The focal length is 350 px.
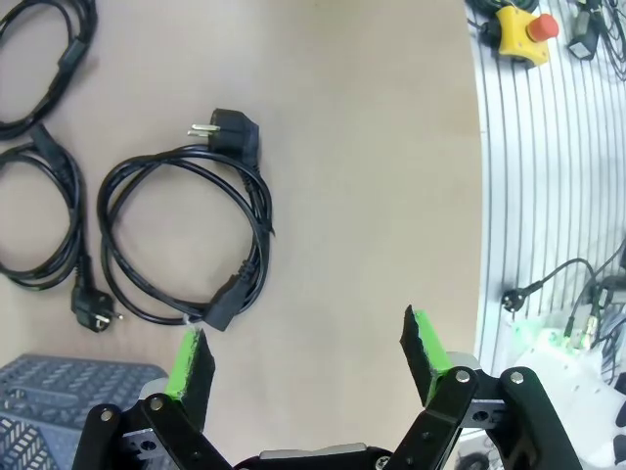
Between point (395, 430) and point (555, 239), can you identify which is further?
point (555, 239)

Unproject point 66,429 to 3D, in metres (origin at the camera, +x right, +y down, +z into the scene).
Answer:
(-0.170, 0.129, 0.174)

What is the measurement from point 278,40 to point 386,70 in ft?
0.33

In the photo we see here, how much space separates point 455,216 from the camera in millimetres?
315

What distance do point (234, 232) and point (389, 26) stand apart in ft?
0.77

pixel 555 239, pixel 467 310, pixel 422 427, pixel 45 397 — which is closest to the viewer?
pixel 422 427

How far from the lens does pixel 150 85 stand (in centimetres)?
26.5

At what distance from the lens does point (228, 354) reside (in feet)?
1.02

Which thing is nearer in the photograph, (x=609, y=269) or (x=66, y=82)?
(x=66, y=82)

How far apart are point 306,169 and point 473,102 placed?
0.18 metres

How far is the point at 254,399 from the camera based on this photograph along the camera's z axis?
1.051 ft

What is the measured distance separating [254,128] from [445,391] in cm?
23.5

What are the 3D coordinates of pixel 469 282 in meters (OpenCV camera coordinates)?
(0.153, 0.041, 0.328)

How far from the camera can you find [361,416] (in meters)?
0.34

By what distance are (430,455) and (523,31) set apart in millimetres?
540

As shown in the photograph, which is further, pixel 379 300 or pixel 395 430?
pixel 395 430

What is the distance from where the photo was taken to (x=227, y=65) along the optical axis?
0.27 meters

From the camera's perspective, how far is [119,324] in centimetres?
29.4

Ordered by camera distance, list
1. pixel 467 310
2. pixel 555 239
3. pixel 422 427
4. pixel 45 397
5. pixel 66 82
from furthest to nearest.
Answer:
pixel 555 239 → pixel 467 310 → pixel 66 82 → pixel 45 397 → pixel 422 427

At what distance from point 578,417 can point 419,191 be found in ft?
1.32

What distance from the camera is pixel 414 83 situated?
29.1cm

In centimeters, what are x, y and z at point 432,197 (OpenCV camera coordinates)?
(10.7, -3.9, 31.0)

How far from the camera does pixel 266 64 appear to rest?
274 millimetres
